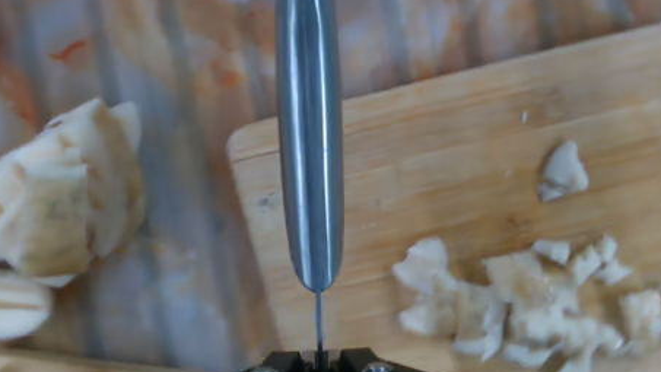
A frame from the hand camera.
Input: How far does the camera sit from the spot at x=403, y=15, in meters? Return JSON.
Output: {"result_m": 0.363}
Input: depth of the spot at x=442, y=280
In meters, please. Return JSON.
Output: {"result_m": 0.336}
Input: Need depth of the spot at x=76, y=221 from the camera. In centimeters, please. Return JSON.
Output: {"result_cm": 30.5}
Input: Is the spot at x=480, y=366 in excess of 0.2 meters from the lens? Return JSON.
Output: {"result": true}
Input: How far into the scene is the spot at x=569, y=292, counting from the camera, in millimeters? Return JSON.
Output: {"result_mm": 346}
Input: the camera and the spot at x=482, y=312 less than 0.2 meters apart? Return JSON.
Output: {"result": false}
